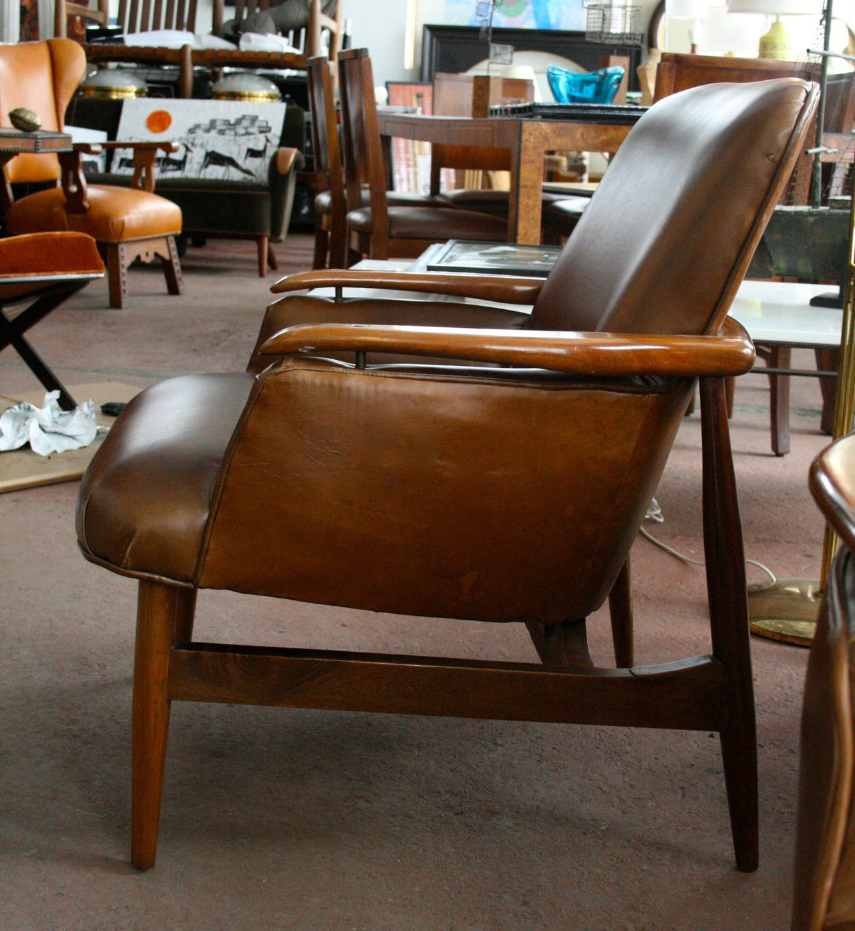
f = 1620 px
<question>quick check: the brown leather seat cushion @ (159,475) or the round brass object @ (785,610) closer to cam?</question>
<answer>Should be the brown leather seat cushion.</answer>
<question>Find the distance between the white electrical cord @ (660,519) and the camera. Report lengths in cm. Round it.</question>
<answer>Its depth is about 288 cm.</answer>
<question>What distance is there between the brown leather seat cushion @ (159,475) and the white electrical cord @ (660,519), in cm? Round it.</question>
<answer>That's roughly 124 cm.</answer>
